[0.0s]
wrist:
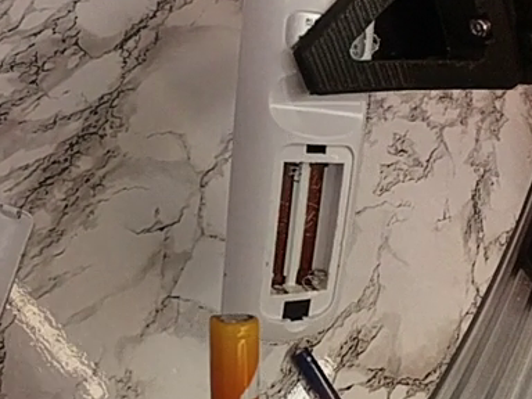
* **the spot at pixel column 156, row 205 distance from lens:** 25.6 centimetres
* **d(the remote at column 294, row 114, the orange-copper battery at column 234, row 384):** 8.1 centimetres
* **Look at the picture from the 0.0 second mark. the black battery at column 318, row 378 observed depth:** 24.6 centimetres
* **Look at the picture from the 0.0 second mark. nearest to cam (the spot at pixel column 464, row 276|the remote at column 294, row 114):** the remote at column 294, row 114
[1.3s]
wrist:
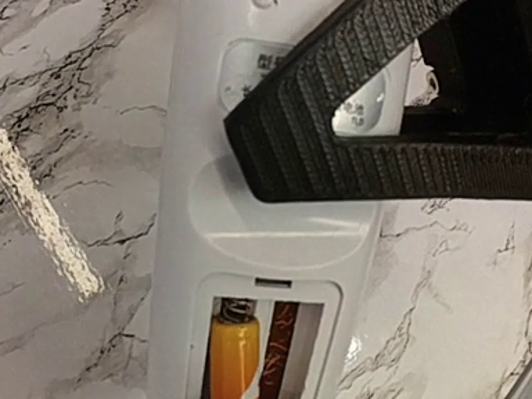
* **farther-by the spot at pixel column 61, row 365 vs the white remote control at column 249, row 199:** 8.5 centimetres
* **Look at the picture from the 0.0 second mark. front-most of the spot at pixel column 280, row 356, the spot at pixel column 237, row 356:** the spot at pixel column 237, row 356
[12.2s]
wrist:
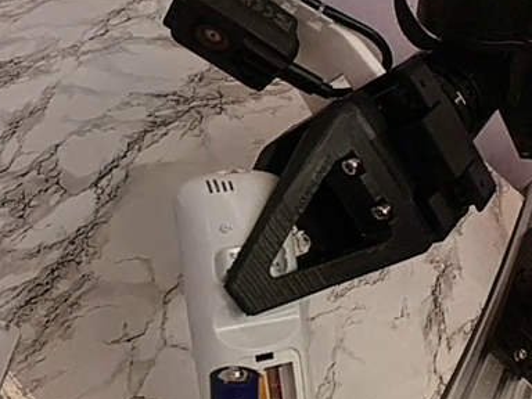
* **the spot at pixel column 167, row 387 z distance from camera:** 26.9 centimetres
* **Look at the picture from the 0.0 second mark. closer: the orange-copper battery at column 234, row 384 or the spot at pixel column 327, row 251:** the orange-copper battery at column 234, row 384
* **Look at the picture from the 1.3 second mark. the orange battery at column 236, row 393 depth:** 8.9 centimetres
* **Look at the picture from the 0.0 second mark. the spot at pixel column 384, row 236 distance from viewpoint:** 31.2 centimetres
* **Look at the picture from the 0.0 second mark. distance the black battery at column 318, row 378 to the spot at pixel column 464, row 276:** 15.2 centimetres
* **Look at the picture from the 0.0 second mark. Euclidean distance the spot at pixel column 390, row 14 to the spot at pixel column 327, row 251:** 9.3 centimetres
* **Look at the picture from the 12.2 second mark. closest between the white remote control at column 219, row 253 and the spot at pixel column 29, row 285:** the white remote control at column 219, row 253
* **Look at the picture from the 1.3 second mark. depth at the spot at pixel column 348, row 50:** 6.4 centimetres
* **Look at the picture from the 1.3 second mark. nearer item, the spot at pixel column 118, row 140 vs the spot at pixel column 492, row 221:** the spot at pixel column 118, row 140
